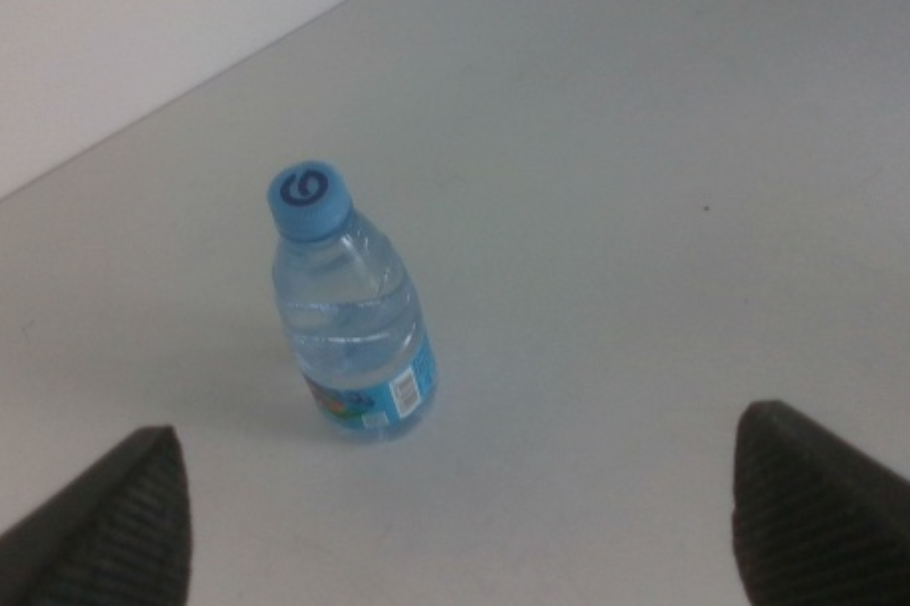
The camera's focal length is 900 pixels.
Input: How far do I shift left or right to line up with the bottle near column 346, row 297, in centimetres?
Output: Left 4.3 centimetres
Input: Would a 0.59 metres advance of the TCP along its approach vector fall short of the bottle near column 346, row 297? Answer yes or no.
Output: No
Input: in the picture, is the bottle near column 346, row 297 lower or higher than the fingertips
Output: Higher
